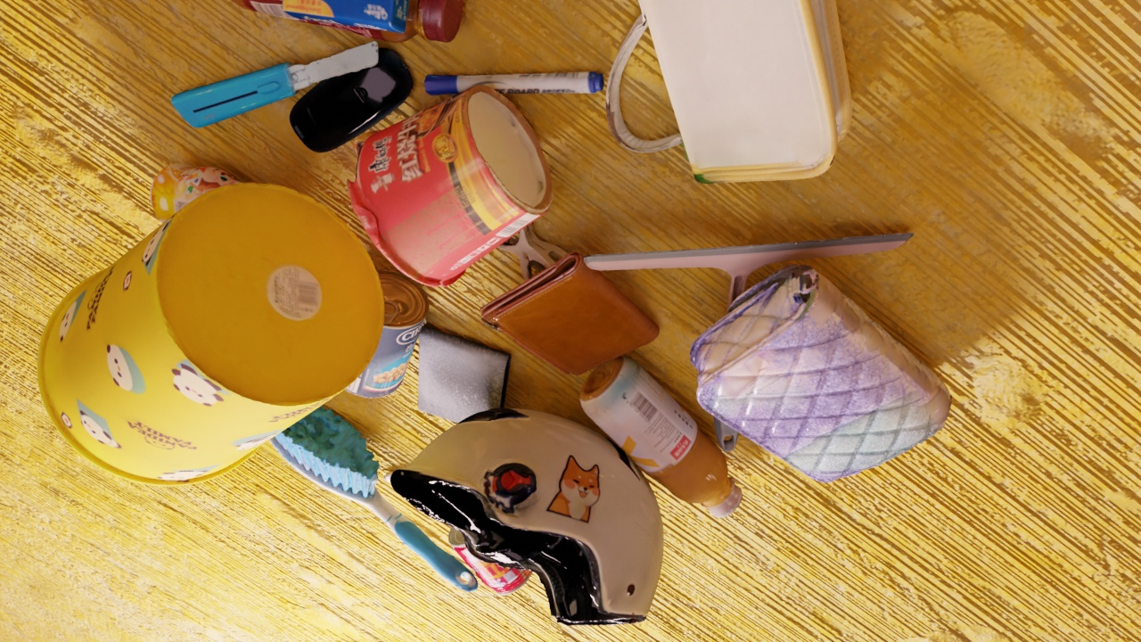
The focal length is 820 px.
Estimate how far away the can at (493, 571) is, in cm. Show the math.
Opposite edges: (448, 534), (528, 580)
Physical size parallel to the image plane ≈ 10.8 cm
Size in pixels = √((528 − 448)² + (580 − 534)²) = 92 px
Depth = focal length × physical size ÷ size in pixels = 820 × 10.8 ÷ 92 = 96.3 cm
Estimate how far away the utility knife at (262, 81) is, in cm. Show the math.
Opposite edges: (179, 112), (378, 56)
Physical size parallel to the image plane ≈ 17.5 cm
Size in pixels = √((378 − 179)² + (112 − 56)²) = 207 px
Depth = focal length × physical size ÷ size in pixels = 820 × 17.5 ÷ 207 = 69.3 cm
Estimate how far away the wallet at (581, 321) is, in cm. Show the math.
Opposite edges: (481, 312), (658, 332)
Physical size parallel to the image plane ≈ 15.6 cm
Size in pixels = √((658 − 481)² + (332 − 312)²) = 178 px
Depth = focal length × physical size ÷ size in pixels = 820 × 15.6 ÷ 178 = 71.9 cm
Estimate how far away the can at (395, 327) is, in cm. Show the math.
Opposite edges: (407, 278), (373, 398)
Physical size parallel to the image plane ≈ 12.2 cm
Size in pixels = √((407 − 373)² + (398 − 278)²) = 125 px
Depth = focal length × physical size ÷ size in pixels = 820 × 12.2 ÷ 125 = 80.0 cm
